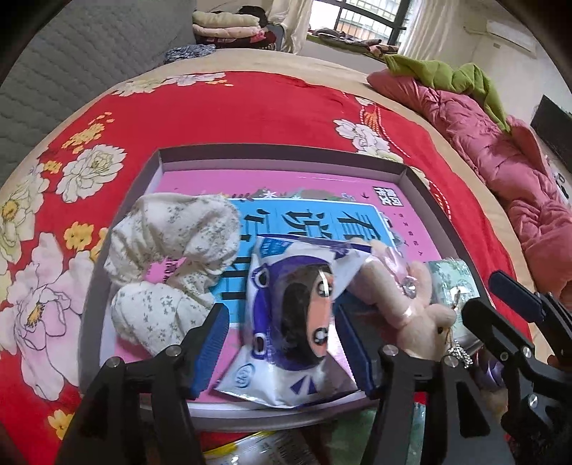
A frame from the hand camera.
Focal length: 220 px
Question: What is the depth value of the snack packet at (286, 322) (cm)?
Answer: 10.4 cm

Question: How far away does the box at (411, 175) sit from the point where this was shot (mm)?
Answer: 234 mm

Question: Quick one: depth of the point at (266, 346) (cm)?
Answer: 10.1 cm

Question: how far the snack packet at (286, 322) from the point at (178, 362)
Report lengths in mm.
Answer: 55 mm

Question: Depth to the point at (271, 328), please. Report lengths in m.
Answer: 0.106 m

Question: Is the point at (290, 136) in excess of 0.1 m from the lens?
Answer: yes

